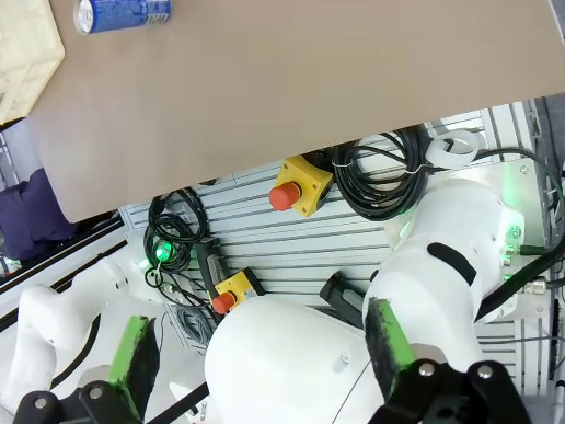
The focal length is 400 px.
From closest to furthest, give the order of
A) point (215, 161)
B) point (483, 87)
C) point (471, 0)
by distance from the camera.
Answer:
1. point (471, 0)
2. point (483, 87)
3. point (215, 161)

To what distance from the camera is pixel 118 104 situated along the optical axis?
0.68 metres

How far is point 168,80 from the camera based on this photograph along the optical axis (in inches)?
22.63

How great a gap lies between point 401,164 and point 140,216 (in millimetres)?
728

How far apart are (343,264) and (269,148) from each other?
0.28 m

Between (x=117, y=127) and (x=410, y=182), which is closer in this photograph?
(x=410, y=182)

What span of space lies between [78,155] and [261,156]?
22.18 inches

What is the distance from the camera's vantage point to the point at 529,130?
1.374 feet

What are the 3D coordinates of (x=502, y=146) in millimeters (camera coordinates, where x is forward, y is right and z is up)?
(443, 276, 82)

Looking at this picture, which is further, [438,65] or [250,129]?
[250,129]

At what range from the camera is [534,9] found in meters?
0.27

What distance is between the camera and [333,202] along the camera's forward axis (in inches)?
25.64

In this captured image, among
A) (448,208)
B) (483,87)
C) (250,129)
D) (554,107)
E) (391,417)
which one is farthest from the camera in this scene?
(554,107)

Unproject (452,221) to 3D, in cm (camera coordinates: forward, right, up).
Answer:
(42.3, 19.3, -1.1)

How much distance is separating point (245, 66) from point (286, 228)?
345 mm

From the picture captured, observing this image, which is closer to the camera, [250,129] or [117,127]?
[250,129]

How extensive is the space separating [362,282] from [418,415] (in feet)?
2.00

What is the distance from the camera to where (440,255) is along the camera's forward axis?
13.95 inches

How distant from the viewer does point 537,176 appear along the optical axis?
42.9cm

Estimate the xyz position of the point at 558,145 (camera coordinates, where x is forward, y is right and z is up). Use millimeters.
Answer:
(1071, 908, 216)

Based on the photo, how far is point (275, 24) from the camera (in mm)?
432

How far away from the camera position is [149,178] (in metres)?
0.71

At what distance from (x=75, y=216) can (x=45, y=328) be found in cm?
36.9
